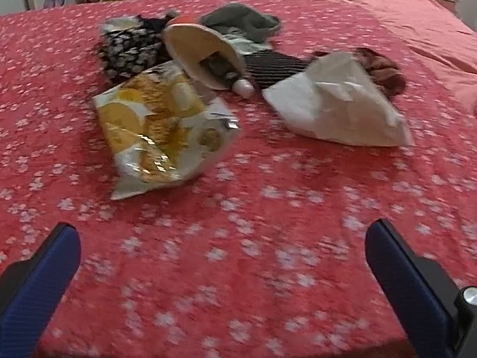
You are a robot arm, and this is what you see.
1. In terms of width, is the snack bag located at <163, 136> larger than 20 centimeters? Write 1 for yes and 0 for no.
0
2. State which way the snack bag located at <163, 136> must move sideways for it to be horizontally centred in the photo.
right
